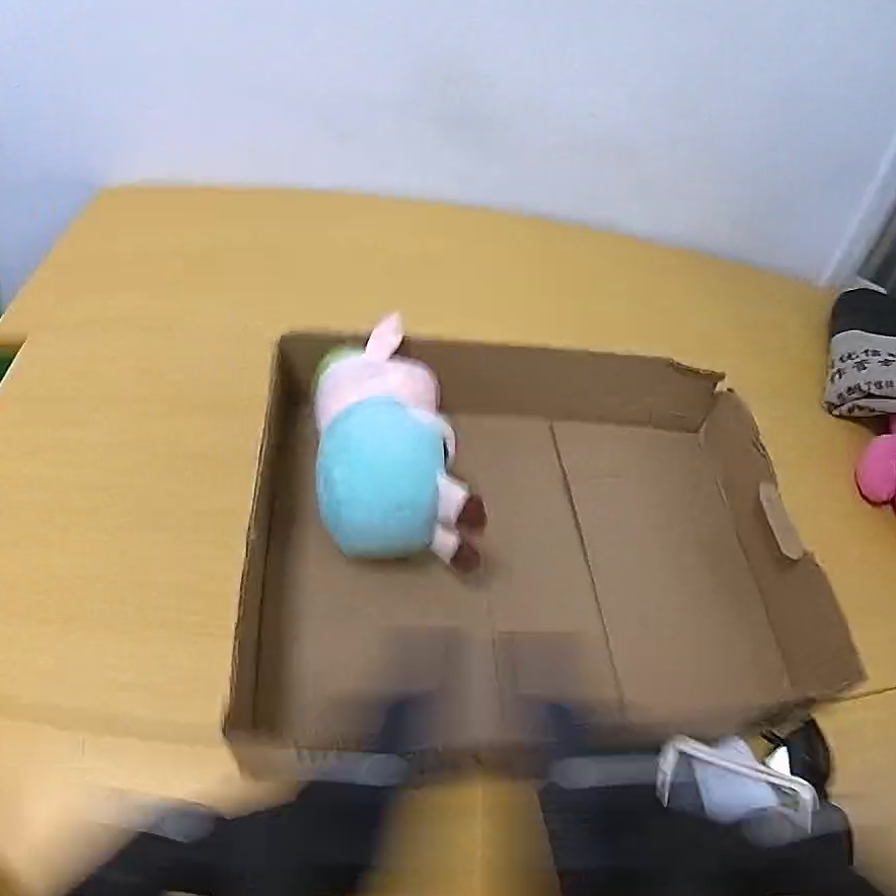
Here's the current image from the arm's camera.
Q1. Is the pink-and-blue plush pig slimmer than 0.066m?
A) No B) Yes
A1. A

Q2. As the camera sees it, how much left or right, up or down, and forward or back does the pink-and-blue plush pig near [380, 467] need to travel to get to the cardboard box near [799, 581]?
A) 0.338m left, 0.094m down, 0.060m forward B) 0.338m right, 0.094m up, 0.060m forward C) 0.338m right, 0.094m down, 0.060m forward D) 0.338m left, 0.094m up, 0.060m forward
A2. C

